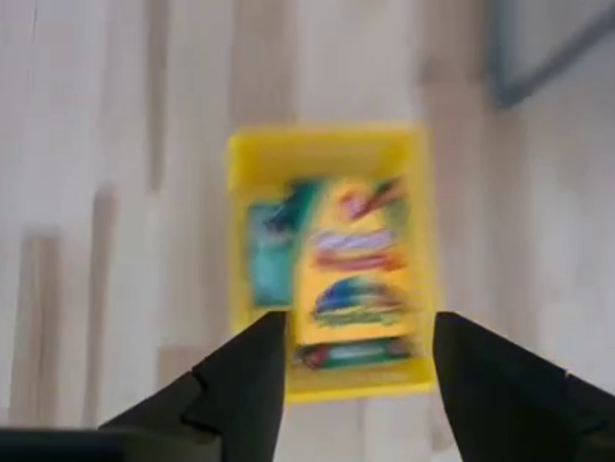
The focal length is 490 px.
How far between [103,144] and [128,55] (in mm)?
67

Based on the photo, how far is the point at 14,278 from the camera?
31.3 cm

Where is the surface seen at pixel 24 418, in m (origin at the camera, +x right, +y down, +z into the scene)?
(-0.174, 0.116, 0.298)

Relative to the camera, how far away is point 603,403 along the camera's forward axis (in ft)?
0.21

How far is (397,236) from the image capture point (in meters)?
0.30

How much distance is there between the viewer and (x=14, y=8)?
1.129 feet

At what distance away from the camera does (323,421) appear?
1.032 ft

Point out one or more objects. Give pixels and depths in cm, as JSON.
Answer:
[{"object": "tray", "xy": [330, 150], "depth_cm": 29.4}]

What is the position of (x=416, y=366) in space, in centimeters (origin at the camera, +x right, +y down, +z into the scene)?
(6.5, 8.0, 28.5)

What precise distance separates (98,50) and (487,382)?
1.154 ft

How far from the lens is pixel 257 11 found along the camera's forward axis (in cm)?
36.1

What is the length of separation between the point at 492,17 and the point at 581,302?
0.739 feet

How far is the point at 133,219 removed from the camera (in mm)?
326

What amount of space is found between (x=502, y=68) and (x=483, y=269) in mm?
155

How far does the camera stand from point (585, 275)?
0.35m

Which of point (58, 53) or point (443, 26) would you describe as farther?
point (443, 26)

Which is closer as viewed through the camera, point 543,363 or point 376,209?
point 543,363

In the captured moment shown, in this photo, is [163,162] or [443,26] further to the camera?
[443,26]
